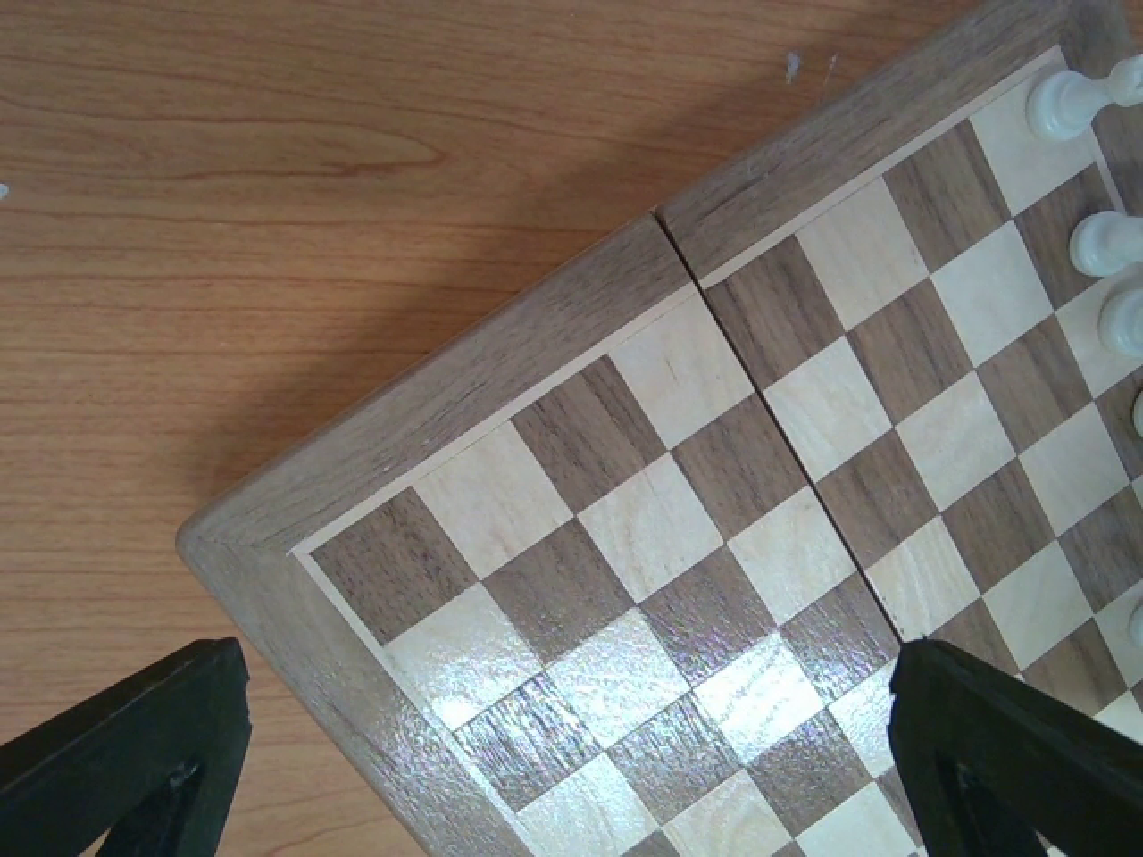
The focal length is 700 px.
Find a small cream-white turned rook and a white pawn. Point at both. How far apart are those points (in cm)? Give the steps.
Small cream-white turned rook: pixel (1109, 240), depth: about 18.9 cm
White pawn: pixel (1065, 102), depth: about 18.9 cm
Offset across the image: about 4.0 cm
Depth offset = 18.9 - 18.9 = 0.0 cm
Straight-line distance = sqrt(offset across the image^2 + depth offset^2) = sqrt(4.0^2 + 0.0^2) = 4.0 cm
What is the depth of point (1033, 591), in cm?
21.0
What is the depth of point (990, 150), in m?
0.188
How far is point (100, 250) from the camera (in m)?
0.177
